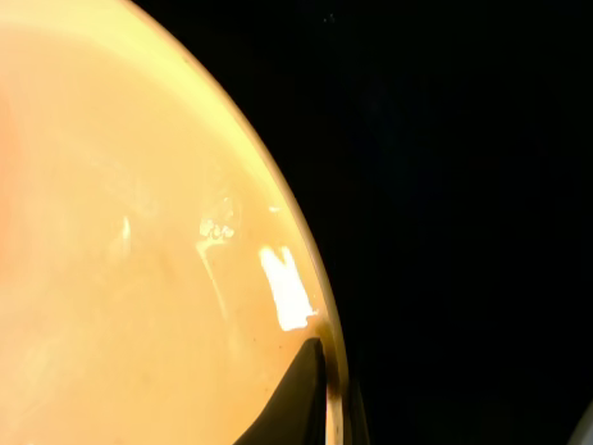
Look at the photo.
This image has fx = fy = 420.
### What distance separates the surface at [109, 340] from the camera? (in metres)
0.117 m

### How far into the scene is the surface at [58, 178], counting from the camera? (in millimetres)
112 mm

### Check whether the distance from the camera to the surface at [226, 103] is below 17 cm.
Yep

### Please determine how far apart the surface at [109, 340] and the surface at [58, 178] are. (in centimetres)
4.5 cm

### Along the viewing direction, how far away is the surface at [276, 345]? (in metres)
0.100 m

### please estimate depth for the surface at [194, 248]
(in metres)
0.102 m

